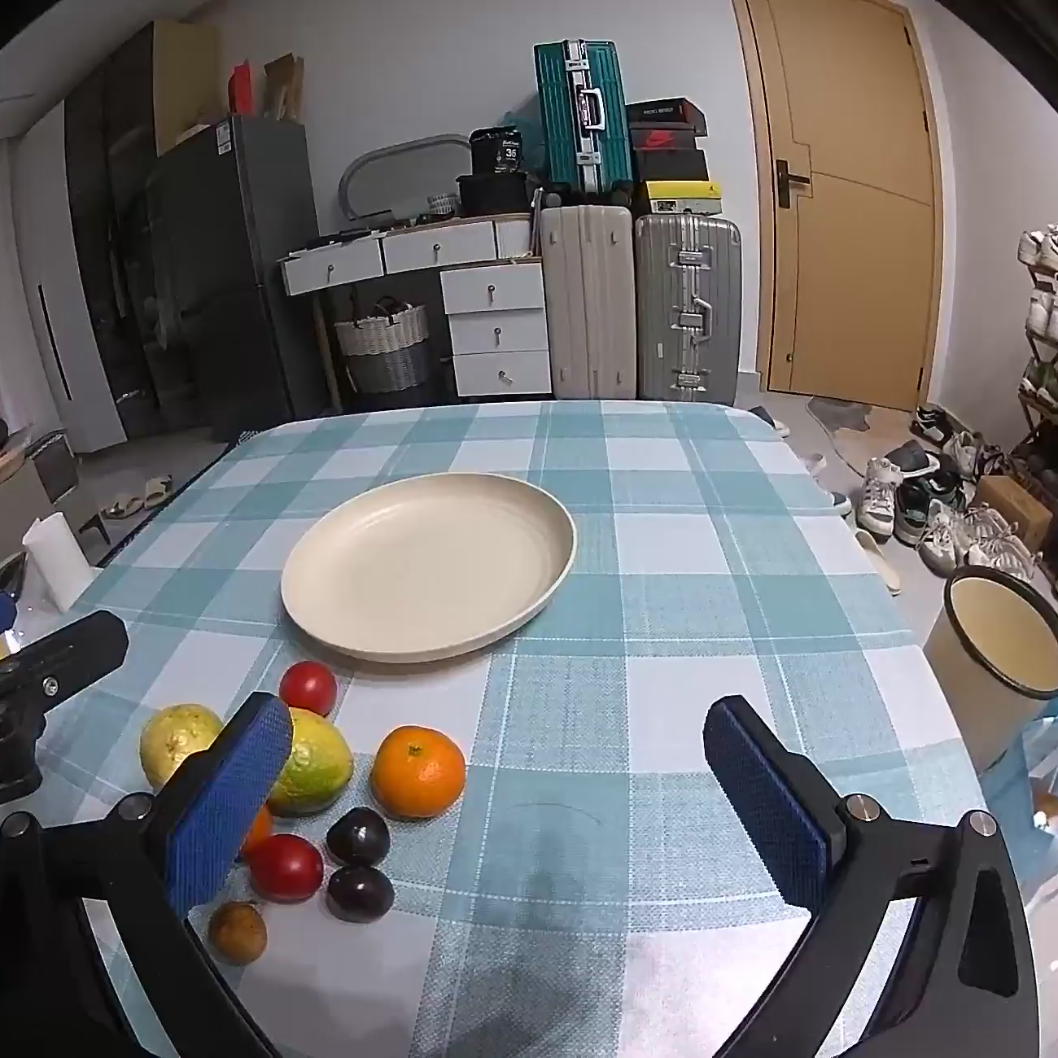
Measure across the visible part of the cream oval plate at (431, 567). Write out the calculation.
Physical span ≈ 20.2 cm
Opposite edges: (282, 595), (575, 540)
Span in pixels = sqrt((575 - 282)^2 + (595 - 540)^2) = 298 px
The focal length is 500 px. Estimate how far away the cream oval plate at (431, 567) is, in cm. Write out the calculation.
Depth = focal length * physical span / span in pixels = 500 * 20.2 / 298 = 33.9 cm
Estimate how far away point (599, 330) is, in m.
1.629
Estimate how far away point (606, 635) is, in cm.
29.4
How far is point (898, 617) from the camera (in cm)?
26.6
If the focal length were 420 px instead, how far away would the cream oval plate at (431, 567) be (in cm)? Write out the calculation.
Depth = focal length * physical span / span in pixels = 420 * 20.2 / 298 = 28.5 cm
